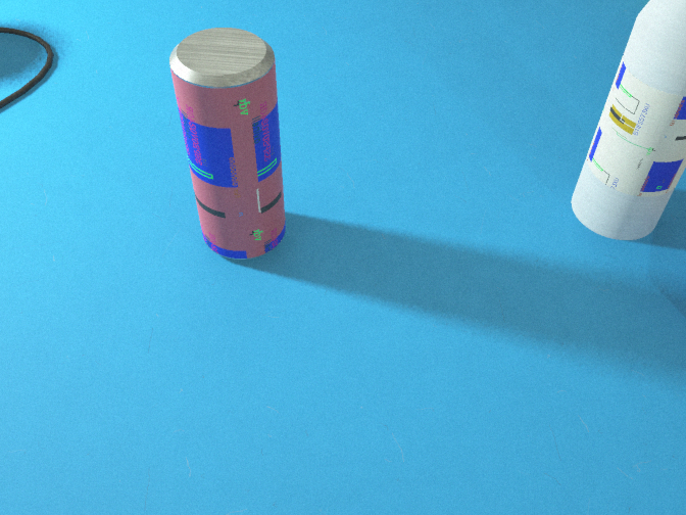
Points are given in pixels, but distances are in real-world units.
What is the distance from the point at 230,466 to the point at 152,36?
416mm

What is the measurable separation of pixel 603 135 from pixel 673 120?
4.6 centimetres

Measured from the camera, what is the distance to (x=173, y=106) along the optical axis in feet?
1.78

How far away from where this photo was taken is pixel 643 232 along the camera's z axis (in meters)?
0.45

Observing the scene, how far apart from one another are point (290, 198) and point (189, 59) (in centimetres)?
14.7

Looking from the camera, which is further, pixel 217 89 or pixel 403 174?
pixel 403 174

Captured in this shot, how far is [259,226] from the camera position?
41.3cm

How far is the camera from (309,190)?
0.48 meters

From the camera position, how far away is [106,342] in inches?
15.42

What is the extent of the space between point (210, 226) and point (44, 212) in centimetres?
12.6

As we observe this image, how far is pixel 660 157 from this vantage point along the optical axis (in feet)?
1.31

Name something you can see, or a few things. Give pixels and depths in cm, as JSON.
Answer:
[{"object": "can", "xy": [232, 138], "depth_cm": 36.0}]

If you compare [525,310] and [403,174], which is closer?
[525,310]

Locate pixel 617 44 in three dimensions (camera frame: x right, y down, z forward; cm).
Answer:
(25.6, -19.9, 62.4)

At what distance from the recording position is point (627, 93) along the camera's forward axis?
0.39 metres

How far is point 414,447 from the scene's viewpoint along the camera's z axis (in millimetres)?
351

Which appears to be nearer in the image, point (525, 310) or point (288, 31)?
point (525, 310)

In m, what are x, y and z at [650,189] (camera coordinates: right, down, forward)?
(0.193, -0.043, 0.419)
